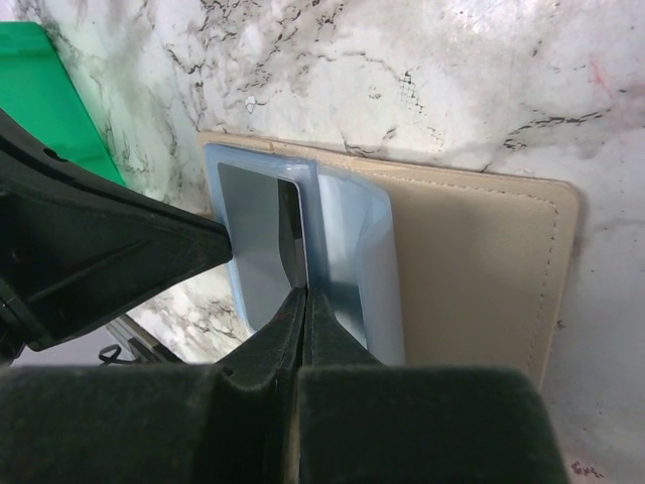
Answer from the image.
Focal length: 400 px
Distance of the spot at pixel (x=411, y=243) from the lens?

approx. 116 millimeters

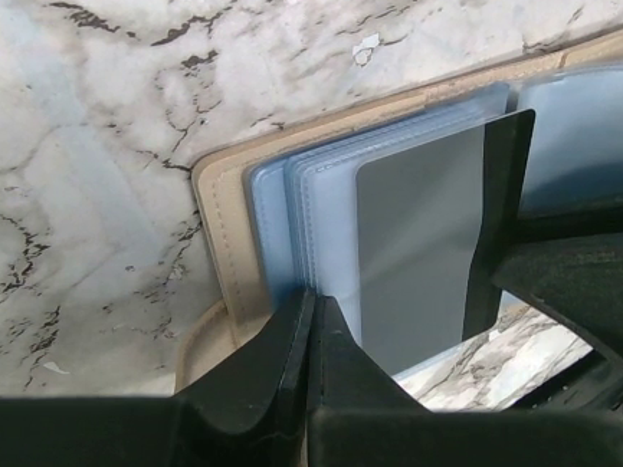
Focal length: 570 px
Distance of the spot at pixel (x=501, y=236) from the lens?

approx. 169 millimeters

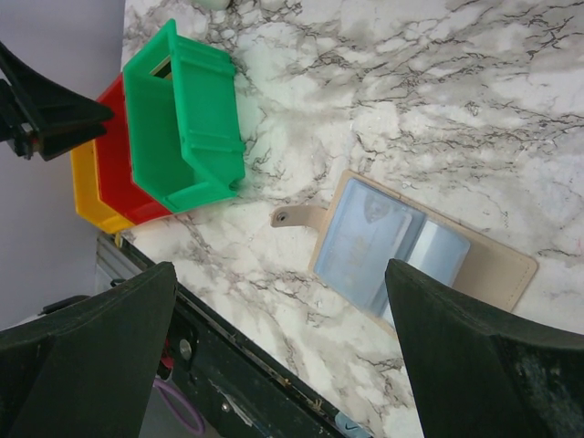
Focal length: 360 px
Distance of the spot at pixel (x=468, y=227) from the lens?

approx. 245 millimeters

